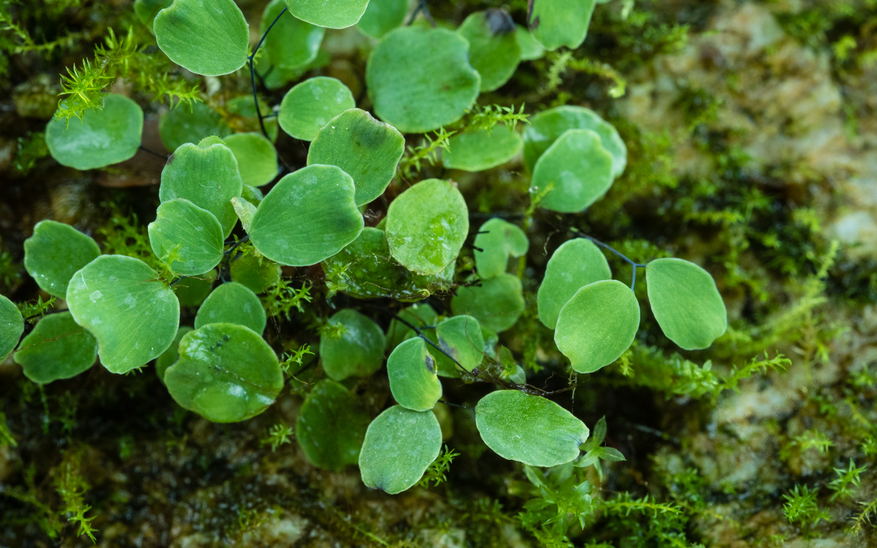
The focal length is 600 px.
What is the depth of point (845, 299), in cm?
8.8
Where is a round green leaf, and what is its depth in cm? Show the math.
Position in the image: (379, 271)
Edge pixels: (324, 260), (448, 287)
Apparent size = √((448 − 324)² + (287 − 260)²) = 127 px
Actual size ≈ 1.4 cm
Depth = focal length × actual size / apparent size = 600 × 1.4 / 127 = 6.6 cm
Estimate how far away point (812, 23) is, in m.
0.099
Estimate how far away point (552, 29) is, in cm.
7.9
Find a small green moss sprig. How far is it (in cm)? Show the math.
Position in the image: (124, 68)
Edge pixels: (61, 82), (197, 82)
Apparent size = 197 − 61 = 136 px
Actual size ≈ 1.6 cm
Depth = focal length × actual size / apparent size = 600 × 1.6 / 136 = 7.1 cm
